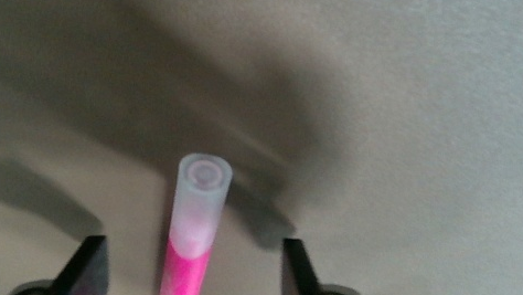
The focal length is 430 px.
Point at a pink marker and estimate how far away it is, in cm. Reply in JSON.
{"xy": [182, 292], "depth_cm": 16.4}
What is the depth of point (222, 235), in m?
0.15
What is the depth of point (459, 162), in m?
0.12
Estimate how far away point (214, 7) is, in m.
0.10
